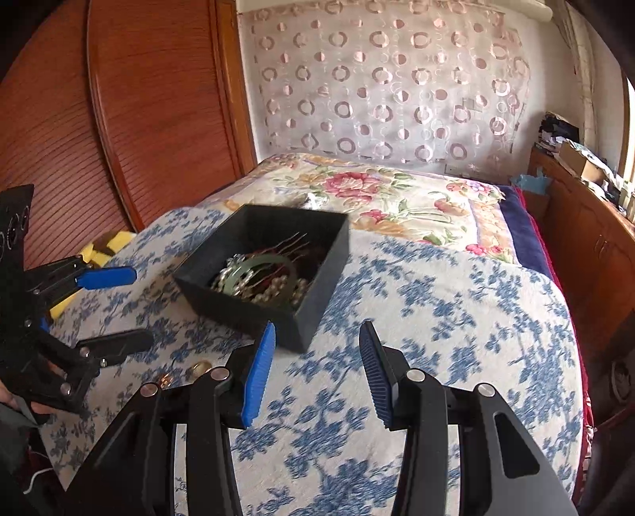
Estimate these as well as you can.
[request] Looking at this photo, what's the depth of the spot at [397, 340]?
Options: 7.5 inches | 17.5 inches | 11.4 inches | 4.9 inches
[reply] 7.5 inches
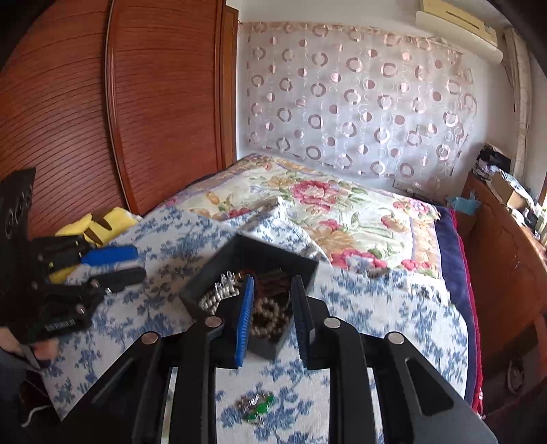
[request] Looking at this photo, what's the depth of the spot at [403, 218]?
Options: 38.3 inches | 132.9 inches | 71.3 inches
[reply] 38.3 inches
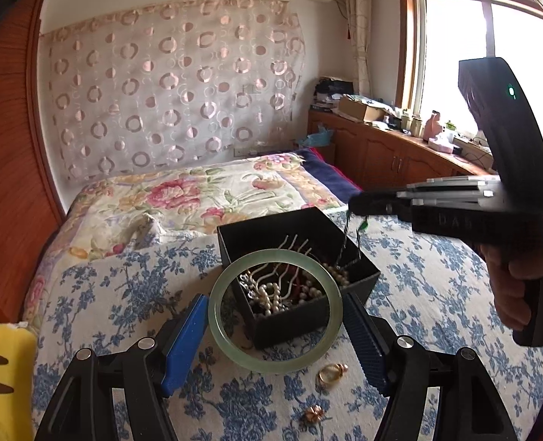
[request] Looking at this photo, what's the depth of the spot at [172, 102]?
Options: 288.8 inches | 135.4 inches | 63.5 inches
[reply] 63.5 inches
